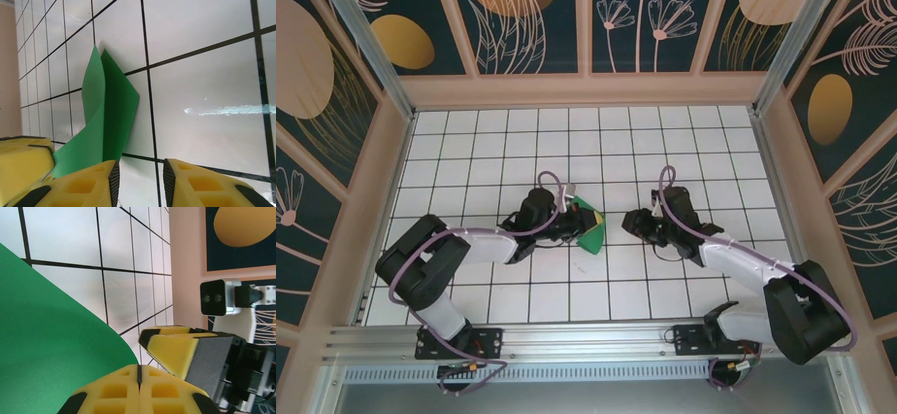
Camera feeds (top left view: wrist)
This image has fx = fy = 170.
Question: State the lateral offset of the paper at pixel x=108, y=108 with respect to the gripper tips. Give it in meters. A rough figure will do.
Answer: 0.04 m to the left.

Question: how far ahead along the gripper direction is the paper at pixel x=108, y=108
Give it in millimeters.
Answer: About 142 mm.

